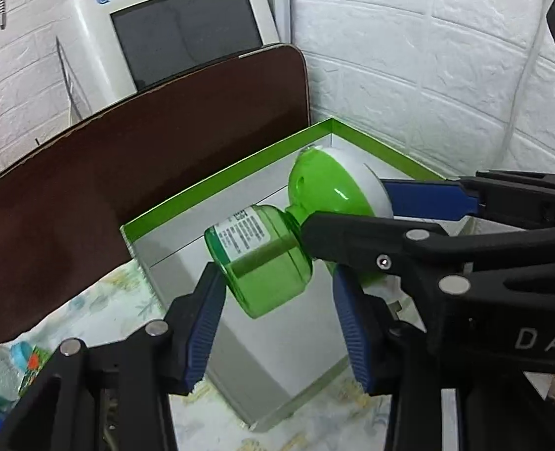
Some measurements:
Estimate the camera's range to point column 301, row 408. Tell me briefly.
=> About 20.2 cm from the camera.
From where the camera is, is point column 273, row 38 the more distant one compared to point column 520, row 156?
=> yes
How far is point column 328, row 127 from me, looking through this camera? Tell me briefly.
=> Close to 35.2 cm.
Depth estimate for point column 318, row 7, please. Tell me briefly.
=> About 27.3 cm.
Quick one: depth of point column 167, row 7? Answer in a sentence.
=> It's about 22.0 cm away.
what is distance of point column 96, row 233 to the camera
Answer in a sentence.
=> That's 24.2 cm.
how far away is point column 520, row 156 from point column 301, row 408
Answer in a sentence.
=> My estimate is 28.7 cm.
